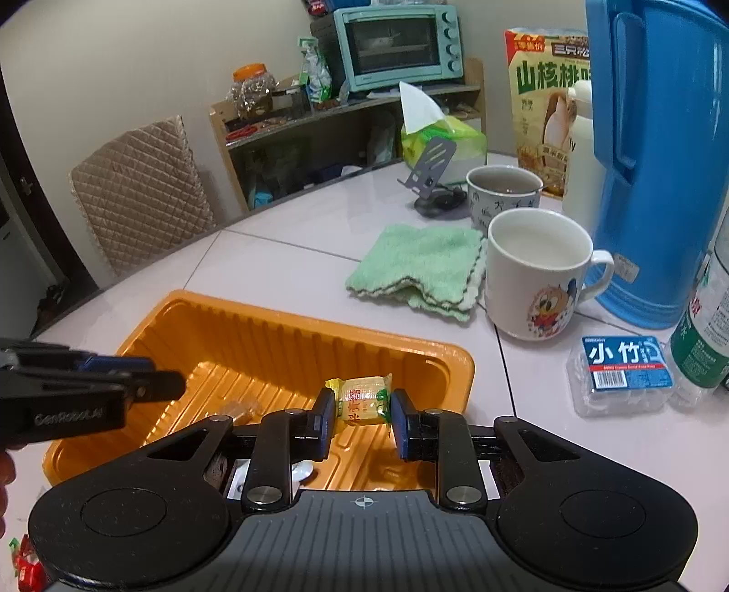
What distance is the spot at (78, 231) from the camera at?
0.974 m.

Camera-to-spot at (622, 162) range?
0.182 m.

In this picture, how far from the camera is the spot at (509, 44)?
0.300 m.

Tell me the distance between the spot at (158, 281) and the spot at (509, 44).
0.582 m.

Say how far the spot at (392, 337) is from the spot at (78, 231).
1.434 m.

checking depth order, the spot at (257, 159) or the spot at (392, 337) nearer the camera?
The spot at (392, 337).

